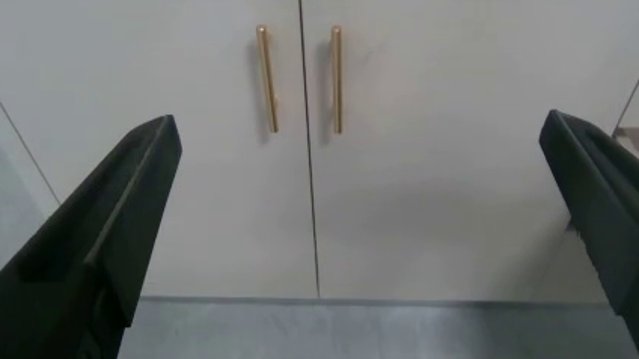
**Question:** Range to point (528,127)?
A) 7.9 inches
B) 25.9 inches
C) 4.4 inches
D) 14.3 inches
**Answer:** B) 25.9 inches

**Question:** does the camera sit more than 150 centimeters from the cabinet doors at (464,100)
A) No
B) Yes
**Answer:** A) No

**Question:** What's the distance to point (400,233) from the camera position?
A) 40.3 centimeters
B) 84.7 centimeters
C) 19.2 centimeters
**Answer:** B) 84.7 centimeters

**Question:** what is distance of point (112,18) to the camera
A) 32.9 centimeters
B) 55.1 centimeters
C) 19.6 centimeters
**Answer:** B) 55.1 centimeters

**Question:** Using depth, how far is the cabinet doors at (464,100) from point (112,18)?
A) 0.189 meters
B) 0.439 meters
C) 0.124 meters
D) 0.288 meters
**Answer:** B) 0.439 meters

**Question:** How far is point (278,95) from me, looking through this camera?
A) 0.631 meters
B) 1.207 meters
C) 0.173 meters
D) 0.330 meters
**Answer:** A) 0.631 meters

